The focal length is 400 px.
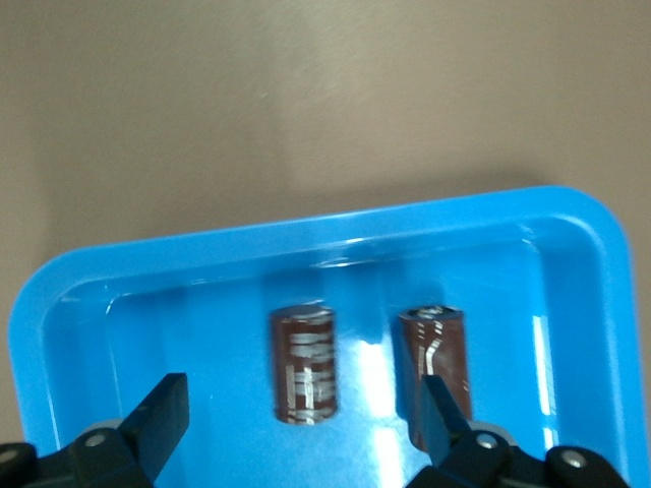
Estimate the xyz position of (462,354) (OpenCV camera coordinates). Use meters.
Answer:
(0.058, 0.046, 0.170)

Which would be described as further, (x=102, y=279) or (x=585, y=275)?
(x=585, y=275)

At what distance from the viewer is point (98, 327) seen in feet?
0.585

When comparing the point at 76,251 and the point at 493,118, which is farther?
the point at 493,118

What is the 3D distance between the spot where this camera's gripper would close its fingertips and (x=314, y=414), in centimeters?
0.9

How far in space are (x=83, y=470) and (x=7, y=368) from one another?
13.1 cm

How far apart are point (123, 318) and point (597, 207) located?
0.217 metres

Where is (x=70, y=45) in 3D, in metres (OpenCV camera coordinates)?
(-0.118, -0.093, 0.179)

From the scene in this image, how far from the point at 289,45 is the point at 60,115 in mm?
111

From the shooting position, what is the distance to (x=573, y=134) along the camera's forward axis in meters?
0.198

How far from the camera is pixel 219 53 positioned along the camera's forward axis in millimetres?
184

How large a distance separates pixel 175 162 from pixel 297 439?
14.6cm

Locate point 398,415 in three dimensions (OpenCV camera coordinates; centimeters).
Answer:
(3.5, 8.3, 19.6)

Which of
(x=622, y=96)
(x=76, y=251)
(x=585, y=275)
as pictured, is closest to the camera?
(x=76, y=251)

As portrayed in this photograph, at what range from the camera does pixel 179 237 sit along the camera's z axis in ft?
0.504

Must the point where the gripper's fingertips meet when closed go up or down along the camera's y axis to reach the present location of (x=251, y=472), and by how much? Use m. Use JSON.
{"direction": "down", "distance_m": 0.048}

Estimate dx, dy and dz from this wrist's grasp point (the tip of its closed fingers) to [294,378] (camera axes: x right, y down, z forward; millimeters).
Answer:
(-4, -8, -1)

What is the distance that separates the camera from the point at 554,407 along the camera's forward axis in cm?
20.1

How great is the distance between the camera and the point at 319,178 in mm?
190

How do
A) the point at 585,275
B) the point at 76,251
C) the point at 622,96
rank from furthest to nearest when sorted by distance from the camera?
1. the point at 622,96
2. the point at 585,275
3. the point at 76,251

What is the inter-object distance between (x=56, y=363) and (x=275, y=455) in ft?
0.350

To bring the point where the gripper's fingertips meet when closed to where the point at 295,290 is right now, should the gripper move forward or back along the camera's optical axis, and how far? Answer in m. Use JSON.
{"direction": "forward", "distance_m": 0.025}

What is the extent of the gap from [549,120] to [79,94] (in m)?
0.227

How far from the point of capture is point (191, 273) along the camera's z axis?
164 mm

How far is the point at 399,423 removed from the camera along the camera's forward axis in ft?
0.643

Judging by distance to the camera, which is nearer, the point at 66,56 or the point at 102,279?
the point at 102,279

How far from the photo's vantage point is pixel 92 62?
18.0 centimetres
